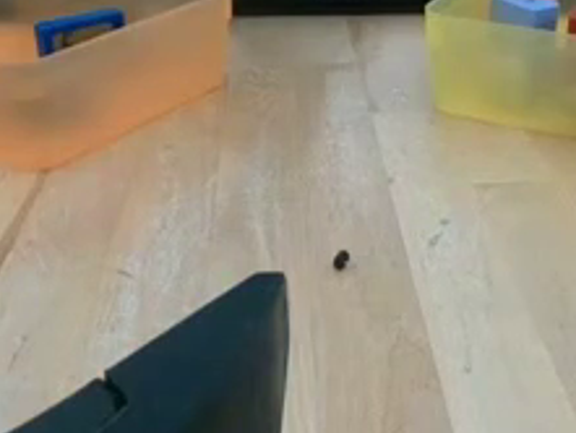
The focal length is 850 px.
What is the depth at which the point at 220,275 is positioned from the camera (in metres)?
0.388

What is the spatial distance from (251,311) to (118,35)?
41.3 centimetres

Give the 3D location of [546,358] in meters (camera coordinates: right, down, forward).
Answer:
(0.103, 0.056, 0.330)

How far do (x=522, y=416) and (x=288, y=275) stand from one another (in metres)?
0.127

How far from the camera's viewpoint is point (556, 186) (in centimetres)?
45.1

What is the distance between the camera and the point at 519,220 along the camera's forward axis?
0.420 m

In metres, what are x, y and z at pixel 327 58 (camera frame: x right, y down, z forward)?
(0.031, -0.119, 0.626)

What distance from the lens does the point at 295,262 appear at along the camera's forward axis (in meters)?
0.396

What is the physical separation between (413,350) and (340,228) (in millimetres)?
98

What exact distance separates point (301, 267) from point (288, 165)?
103 millimetres

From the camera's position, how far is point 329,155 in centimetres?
48.9

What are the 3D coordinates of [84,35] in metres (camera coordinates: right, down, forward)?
(-0.141, -0.128, 0.601)

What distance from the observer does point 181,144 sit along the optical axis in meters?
0.507

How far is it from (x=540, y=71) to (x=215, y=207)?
0.212 metres

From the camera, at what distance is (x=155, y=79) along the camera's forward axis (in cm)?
52.0

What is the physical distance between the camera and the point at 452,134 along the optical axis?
0.510 metres

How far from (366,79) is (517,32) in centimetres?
13.1

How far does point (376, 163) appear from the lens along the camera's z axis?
0.481 meters
